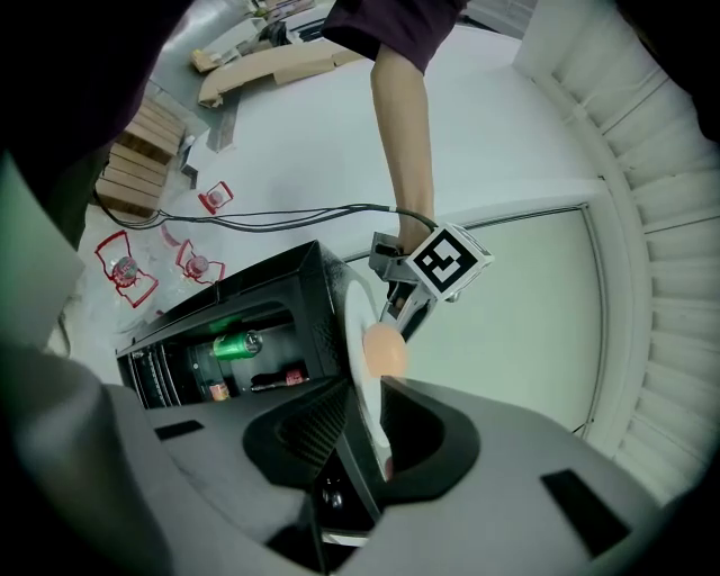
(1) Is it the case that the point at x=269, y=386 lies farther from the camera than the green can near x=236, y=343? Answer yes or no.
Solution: yes
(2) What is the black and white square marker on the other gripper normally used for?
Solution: It is normally used to help a camera track the position and orientation of the thing it is attached to.
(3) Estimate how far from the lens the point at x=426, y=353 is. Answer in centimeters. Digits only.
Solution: 77
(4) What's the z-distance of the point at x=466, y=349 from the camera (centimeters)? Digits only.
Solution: 74
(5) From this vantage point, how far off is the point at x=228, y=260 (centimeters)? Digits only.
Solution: 70
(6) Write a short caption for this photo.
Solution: A wrist-camera view of gripper jaws near a plate holding a rounded object, beside an open black container with drinks inside.
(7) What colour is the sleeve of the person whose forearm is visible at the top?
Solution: The sleeve is dark purple.
